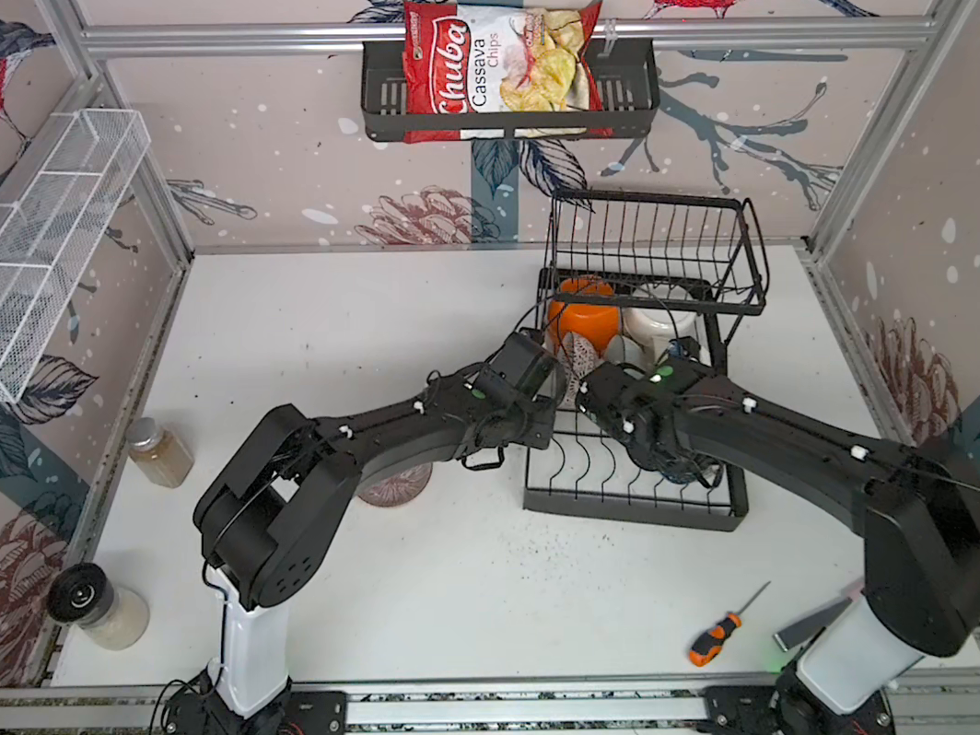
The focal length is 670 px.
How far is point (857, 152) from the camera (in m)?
1.109
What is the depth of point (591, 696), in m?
0.779
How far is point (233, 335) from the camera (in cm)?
112.5
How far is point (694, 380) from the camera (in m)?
0.628
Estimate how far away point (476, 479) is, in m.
0.926
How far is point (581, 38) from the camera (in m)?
0.869
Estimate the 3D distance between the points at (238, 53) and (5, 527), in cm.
71.4
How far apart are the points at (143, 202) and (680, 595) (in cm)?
104.0
